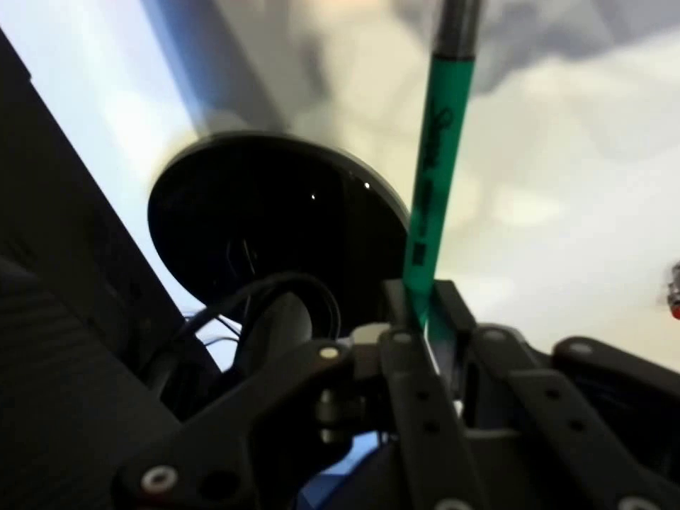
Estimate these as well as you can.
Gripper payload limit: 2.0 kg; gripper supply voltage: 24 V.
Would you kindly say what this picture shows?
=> It shows a close-up view of a black gripper grasping a green marker over a light-coloured surface, with a round black object nearby.
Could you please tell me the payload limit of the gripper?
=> The gripper's payload limit is 2.0 kg.
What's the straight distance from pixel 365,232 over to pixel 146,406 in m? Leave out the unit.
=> 0.183
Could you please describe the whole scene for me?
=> A black robotic gripper is holding a green marker with a dark end above a pale, shiny surface. A round, glossy black object sits behind the gripper, with a dark cable looping in front of it. A dark structure fills the left side, and a small, partly visible item with a red part is at the right edge.
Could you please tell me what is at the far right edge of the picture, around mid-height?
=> It is a small, partly visible object with silvery and red parts.
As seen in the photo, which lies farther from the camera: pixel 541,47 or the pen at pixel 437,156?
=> pixel 541,47
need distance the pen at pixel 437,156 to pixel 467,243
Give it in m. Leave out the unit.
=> 0.226
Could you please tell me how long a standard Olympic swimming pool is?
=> A standard Olympic swimming pool is 50 metres long.
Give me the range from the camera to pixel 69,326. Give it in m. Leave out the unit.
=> 0.159
